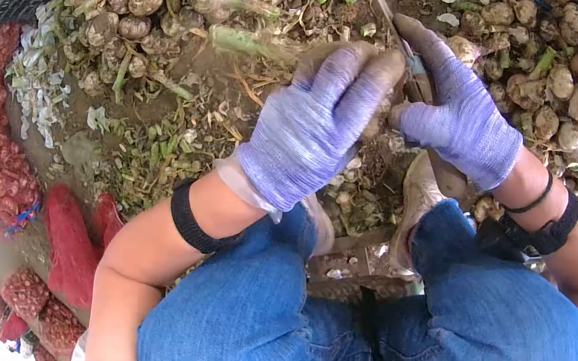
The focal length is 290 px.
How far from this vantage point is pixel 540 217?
16.1cm

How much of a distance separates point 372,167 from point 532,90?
32.0cm

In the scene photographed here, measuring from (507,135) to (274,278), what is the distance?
0.22 metres

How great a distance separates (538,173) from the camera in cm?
15.6

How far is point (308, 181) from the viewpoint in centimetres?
21.5

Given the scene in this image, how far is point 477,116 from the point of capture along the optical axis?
16.1cm

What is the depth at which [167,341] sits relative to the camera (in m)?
0.15

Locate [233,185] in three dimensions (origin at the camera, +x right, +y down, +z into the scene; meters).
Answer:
(-0.044, 0.004, 0.221)

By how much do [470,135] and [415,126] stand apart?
39mm

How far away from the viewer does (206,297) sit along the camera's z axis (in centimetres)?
18.7

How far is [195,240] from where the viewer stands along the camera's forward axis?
237 mm

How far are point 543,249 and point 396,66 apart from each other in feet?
0.66

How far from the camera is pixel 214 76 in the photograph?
1.600 ft

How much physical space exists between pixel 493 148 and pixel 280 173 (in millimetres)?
156

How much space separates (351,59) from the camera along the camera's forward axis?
6.72 inches

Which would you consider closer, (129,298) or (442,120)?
(442,120)

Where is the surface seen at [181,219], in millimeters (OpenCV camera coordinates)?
(-92, 34, 231)

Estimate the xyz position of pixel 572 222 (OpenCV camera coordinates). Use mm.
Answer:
(231, 38, 146)

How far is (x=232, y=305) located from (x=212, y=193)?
0.10 metres
